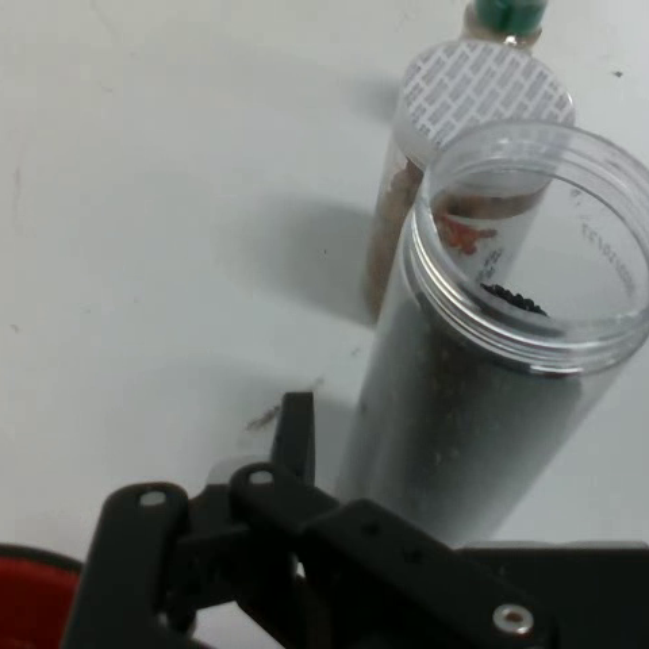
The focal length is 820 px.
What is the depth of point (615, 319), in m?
0.171
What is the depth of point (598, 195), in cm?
19.8
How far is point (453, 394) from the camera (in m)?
0.199
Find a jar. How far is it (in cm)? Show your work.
Location: (491, 364)
Opposite edges: (390, 282), (613, 379)
Apparent span = sqrt((613 - 390)^2 + (379 - 282)^2) = 243 px
Physical span: about 5.7 cm
Depth = focal length * physical span / apparent span = 820 * 5.7 / 243 = 19.2 cm
